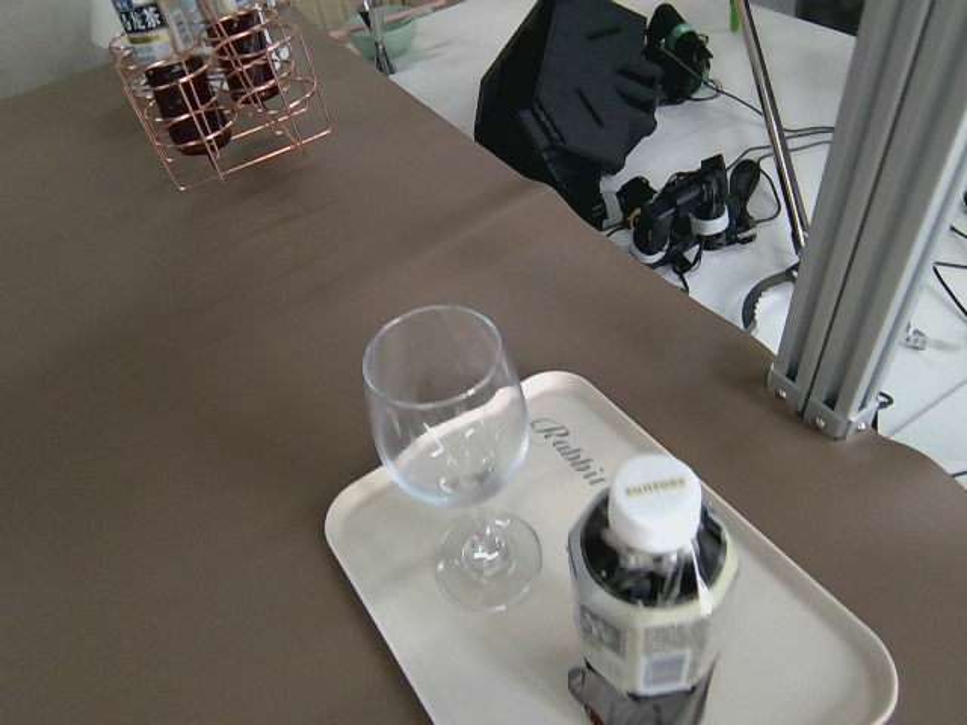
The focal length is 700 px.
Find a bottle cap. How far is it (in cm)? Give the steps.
Location: (656, 491)
Endpoints: (650, 553), (659, 455)
Span in pixels = √((659 − 650)² + (553 − 455)²) = 98 px
Real span ≈ 4.0 cm
Depth = focal length × real span ÷ span in pixels = 700 × 4.0 ÷ 98 = 28.6 cm
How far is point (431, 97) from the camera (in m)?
1.209
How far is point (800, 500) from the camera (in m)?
0.460
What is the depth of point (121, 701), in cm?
42.3
